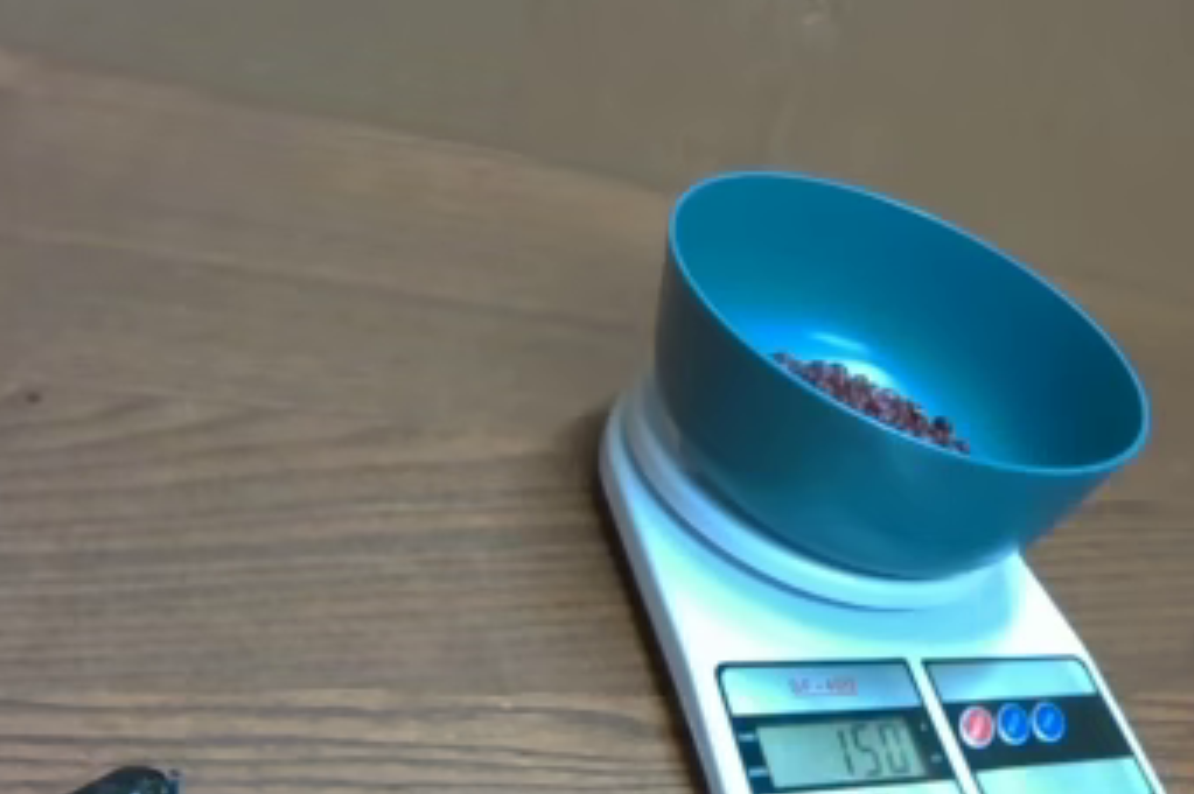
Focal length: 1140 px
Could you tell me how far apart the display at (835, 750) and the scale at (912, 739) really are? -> 0.027 m
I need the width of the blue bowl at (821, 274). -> 0.136 m
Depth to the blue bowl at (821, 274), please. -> 0.441 m
